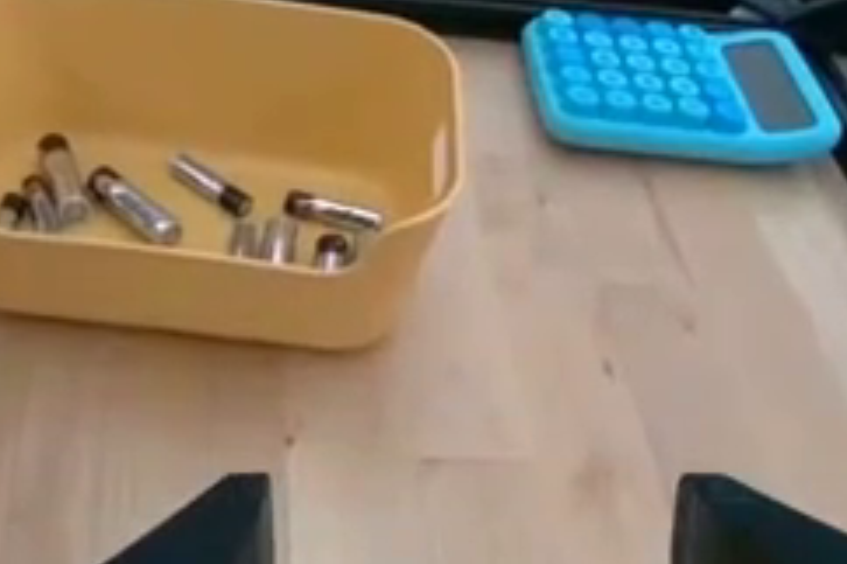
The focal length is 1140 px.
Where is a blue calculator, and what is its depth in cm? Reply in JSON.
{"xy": [656, 89], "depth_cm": 59.8}
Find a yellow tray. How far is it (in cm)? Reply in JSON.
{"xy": [281, 89], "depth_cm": 51.1}
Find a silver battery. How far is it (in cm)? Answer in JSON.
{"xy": [141, 215], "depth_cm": 48.7}
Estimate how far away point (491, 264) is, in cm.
51.1
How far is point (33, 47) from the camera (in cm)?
49.3
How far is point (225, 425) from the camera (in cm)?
42.0
